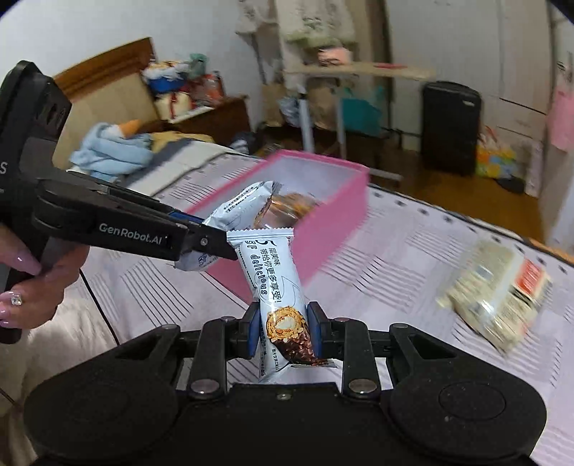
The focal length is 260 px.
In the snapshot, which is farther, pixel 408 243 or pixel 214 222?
pixel 408 243

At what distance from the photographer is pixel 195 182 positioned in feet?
2.50

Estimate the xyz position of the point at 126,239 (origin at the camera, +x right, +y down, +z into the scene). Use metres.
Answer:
(-0.075, -0.005, 0.112)

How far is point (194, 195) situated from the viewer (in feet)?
2.21

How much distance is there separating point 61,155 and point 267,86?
4.686 feet

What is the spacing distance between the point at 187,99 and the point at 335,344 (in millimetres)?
1523

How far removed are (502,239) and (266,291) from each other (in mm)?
502

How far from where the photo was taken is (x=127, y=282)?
0.47 meters

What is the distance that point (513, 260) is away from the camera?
0.29 m

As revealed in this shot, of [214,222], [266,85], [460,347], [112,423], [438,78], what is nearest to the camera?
[112,423]

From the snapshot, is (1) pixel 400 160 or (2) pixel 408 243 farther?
(1) pixel 400 160

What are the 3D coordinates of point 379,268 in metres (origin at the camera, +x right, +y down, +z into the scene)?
(0.150, 0.030, 0.402)

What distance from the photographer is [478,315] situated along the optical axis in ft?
0.90

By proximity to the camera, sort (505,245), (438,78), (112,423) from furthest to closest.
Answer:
(438,78) → (505,245) → (112,423)

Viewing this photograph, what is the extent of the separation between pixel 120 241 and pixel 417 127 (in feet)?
6.00

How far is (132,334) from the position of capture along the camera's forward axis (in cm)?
37.9

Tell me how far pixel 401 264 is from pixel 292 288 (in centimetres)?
31.5

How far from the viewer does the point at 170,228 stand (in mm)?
125

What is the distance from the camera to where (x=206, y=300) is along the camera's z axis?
41.6cm

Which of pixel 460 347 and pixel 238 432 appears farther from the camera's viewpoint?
pixel 460 347

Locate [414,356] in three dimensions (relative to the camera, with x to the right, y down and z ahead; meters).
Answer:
(0.039, 0.032, 0.069)

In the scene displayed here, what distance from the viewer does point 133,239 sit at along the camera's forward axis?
0.375 feet

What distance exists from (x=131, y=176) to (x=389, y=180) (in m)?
1.28
